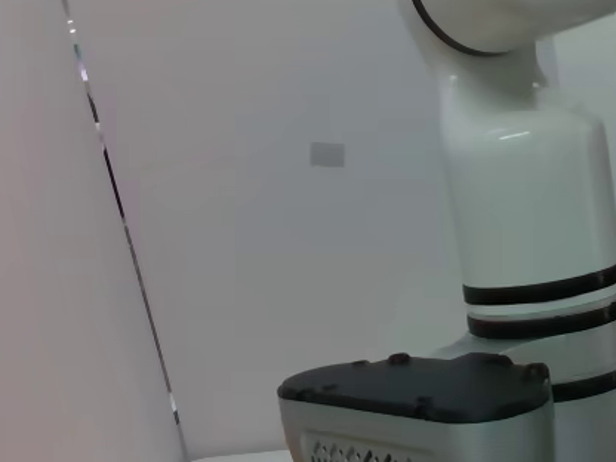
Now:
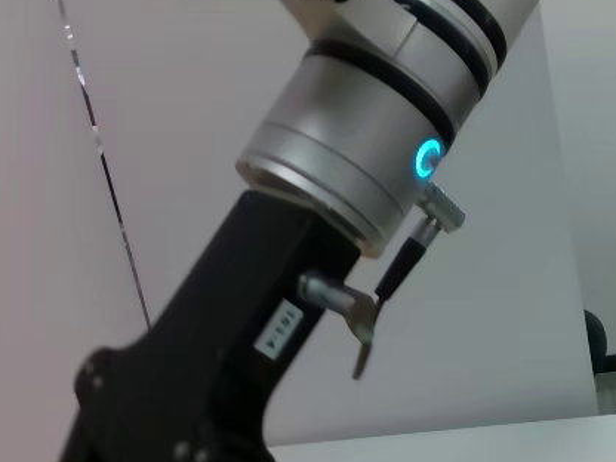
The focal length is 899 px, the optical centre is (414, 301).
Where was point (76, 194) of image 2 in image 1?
[78, 194]
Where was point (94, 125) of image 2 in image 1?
[96, 121]
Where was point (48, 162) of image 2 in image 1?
[50, 160]
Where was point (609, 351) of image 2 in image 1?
hidden
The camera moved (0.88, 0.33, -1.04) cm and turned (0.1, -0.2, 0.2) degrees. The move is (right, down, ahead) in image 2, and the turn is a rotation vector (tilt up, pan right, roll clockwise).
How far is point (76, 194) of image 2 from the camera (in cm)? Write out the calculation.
In image 1: (78, 194)
Lens distortion: small
Corrected for the turn = (78, 194) rotated by (-0.1, 0.2, -0.2) degrees = (81, 197)
Shift in x = 81 - 76 = 5 px, too small to triangulate
Depth: about 77.6 cm
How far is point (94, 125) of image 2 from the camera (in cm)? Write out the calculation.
In image 1: (96, 121)
Lens distortion: small
Corrected for the turn = (96, 121) rotated by (-0.1, 0.2, -0.2) degrees = (99, 124)
Shift in x = 99 - 94 = 5 px, too small to triangulate
Depth: about 80.8 cm
